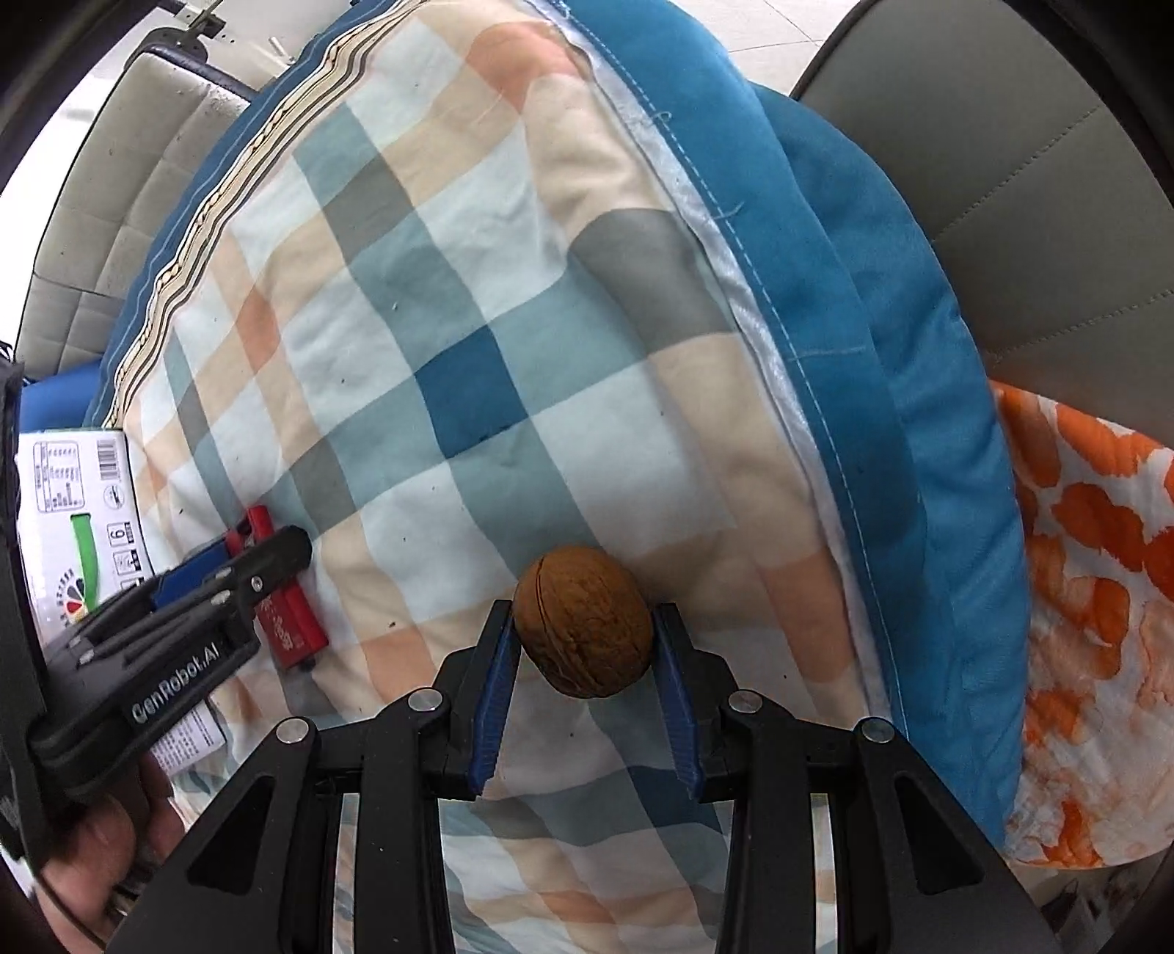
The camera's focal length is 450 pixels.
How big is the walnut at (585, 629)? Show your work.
Real span ≈ 3.8 cm
Endpoints: (550, 551), (615, 693)
Span in the image = sqrt((615 - 550)^2 + (693 - 551)^2) = 156 px
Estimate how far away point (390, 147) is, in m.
0.098
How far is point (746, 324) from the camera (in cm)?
7.4
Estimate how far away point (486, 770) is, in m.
0.068
